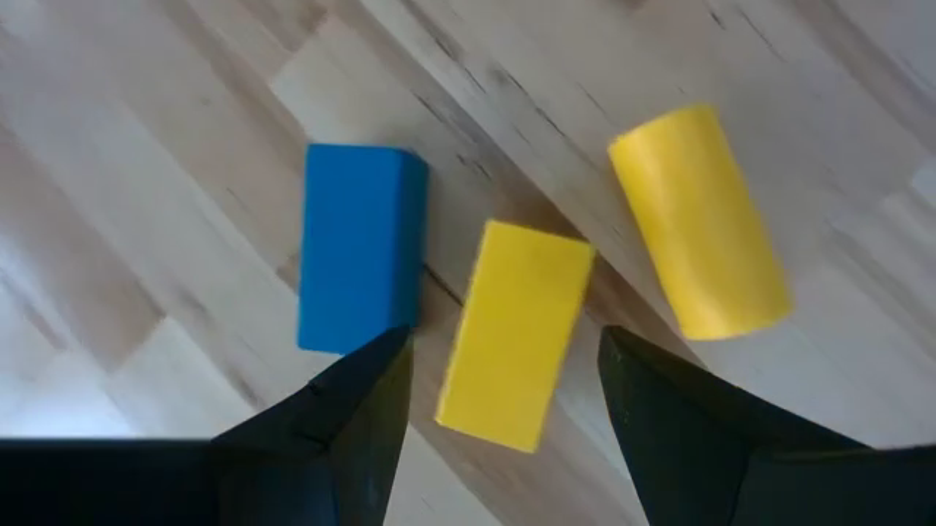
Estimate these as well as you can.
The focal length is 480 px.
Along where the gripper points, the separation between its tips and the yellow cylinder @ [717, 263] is 0.018 m.
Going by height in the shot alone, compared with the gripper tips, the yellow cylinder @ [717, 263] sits higher.
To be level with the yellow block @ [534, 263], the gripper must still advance 0.021 m.
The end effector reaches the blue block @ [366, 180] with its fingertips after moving 0.039 m left, 0.033 m up and 0.034 m forward.
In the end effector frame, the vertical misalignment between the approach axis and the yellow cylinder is 0.015 m up.
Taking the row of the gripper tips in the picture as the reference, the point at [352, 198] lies above it.
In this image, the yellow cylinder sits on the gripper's right.
